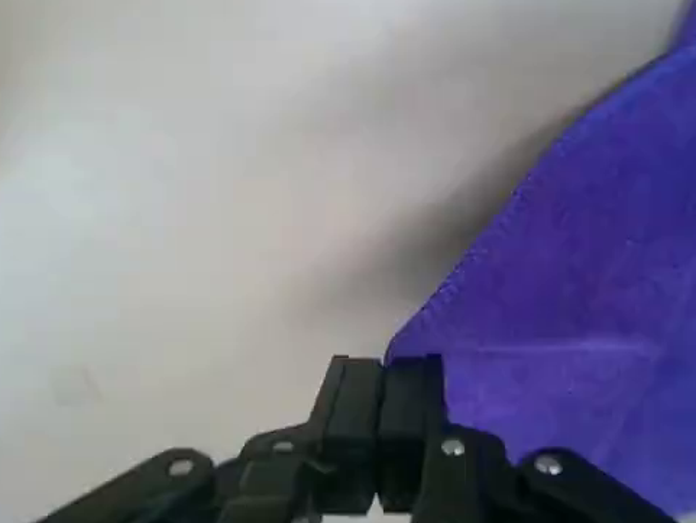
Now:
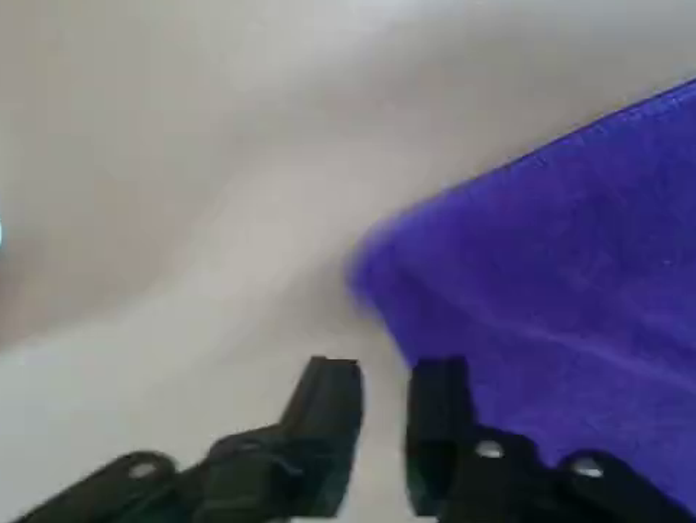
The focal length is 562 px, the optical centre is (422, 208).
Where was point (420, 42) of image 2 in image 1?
out of view
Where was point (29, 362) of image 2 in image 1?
out of view
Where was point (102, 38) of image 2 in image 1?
out of view
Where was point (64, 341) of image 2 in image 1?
out of view
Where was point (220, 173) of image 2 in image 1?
out of view
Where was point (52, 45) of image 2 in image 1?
out of view
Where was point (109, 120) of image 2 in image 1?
out of view
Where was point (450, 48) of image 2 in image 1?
out of view
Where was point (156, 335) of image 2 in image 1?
out of view
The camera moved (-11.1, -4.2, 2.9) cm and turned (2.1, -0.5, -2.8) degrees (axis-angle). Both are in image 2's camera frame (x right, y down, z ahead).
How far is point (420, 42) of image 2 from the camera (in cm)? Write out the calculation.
Match in image 1: out of view, so can't triangulate
Depth by eye ≈ 19.3 cm
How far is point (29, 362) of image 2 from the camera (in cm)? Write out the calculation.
Match in image 1: out of view, so can't triangulate
Depth by eye ≈ 26.4 cm
